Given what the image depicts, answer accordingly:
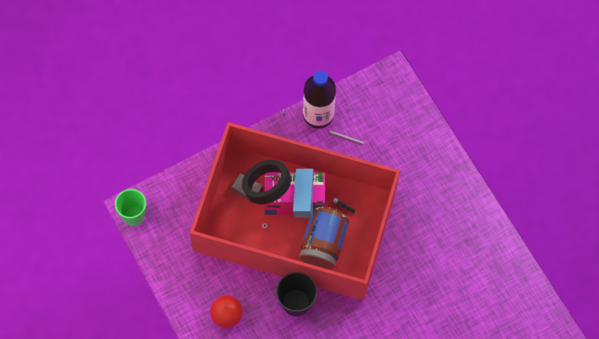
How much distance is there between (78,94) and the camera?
4174mm

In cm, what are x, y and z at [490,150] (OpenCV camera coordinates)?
(51.3, -5.2, 412.8)

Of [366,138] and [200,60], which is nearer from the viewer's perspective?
[366,138]

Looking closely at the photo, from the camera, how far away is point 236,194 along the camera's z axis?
10.925 feet

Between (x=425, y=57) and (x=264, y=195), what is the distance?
118.3cm

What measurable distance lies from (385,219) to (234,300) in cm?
35.4

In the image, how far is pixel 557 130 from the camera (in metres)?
4.151

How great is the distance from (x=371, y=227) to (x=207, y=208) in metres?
0.354

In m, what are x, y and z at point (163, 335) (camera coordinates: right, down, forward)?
(-0.348, 0.424, 3.934)

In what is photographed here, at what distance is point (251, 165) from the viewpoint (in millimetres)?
3355

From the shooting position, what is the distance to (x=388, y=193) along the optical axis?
3334 millimetres

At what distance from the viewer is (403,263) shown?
3.280 metres

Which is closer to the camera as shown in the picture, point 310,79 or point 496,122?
point 310,79

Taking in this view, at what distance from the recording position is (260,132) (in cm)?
325.7

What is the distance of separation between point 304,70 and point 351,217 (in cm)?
97.3

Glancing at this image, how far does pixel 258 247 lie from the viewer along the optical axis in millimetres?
3287

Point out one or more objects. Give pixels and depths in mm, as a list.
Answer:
- block (304,193): 3230 mm

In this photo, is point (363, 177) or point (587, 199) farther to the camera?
point (587, 199)
